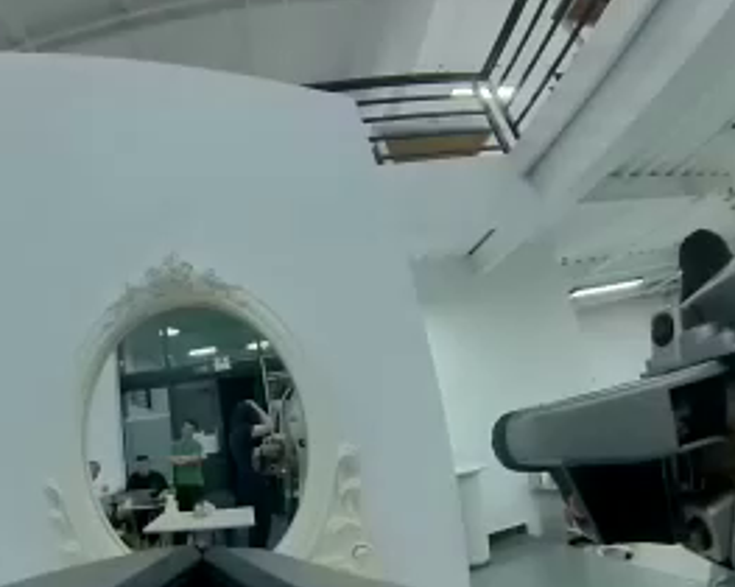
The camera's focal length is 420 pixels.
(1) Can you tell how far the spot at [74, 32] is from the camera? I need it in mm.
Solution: about 3549 millimetres
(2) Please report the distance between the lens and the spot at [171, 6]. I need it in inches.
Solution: about 152.9 inches
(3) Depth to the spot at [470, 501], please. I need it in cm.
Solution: about 352.4 centimetres
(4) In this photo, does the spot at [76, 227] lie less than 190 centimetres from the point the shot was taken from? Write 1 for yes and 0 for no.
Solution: 1
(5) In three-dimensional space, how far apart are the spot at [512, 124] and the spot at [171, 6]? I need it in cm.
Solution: about 366.6 centimetres
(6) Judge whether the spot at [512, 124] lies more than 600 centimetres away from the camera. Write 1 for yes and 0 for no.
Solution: 0
